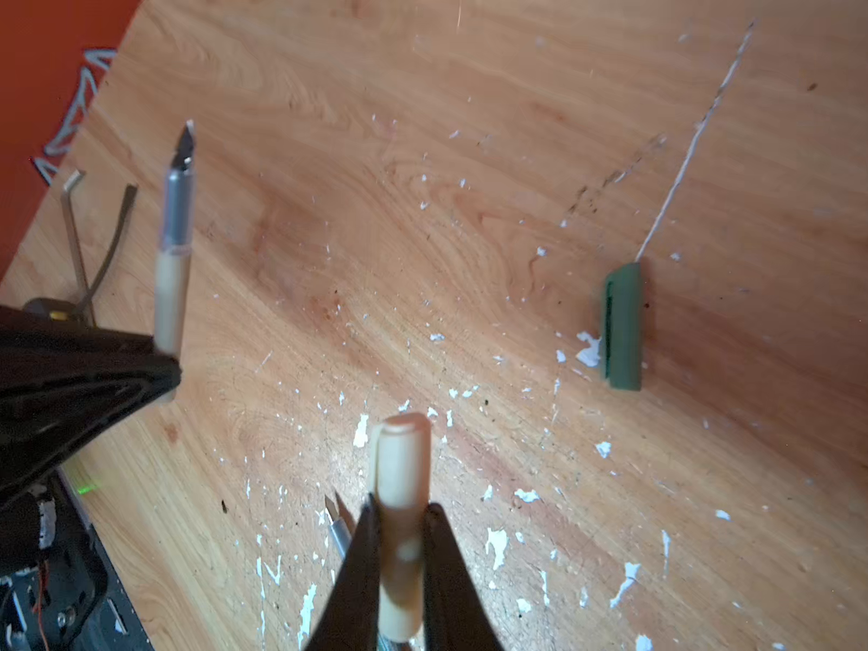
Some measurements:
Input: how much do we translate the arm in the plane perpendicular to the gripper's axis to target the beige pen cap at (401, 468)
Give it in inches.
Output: 0.0 inches to the right, 0.8 inches up
